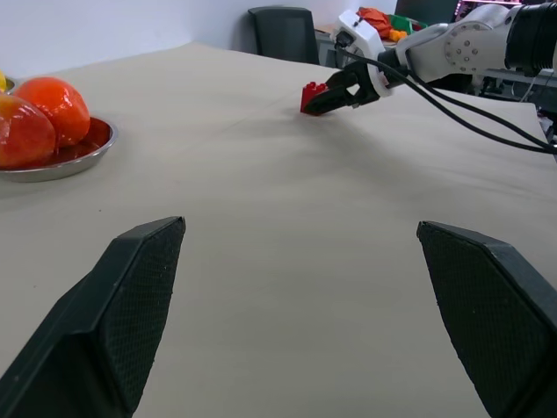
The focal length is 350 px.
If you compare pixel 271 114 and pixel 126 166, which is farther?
pixel 271 114

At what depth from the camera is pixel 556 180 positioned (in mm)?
388

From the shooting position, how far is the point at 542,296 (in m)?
0.061

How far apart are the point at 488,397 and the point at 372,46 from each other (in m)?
0.452

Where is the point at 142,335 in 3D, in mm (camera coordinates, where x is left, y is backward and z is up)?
(28, -70, -26)

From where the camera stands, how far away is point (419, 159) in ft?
1.339

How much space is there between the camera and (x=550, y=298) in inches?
2.40

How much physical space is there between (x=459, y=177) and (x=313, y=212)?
186mm

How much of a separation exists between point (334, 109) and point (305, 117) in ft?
0.142

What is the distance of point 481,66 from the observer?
36.7 centimetres

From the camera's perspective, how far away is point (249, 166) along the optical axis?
1.248 feet

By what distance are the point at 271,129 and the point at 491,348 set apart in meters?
0.426

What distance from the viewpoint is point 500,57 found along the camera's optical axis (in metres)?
0.352

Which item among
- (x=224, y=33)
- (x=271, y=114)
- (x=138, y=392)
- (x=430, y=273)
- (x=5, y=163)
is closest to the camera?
(x=138, y=392)

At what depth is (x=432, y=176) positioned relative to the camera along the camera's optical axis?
377 mm

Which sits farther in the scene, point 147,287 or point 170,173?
point 170,173

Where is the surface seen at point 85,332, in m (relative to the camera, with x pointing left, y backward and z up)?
(0.031, -0.055, -0.020)

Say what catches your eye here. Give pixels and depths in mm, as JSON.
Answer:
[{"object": "red cube", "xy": [308, 94], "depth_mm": 505}]
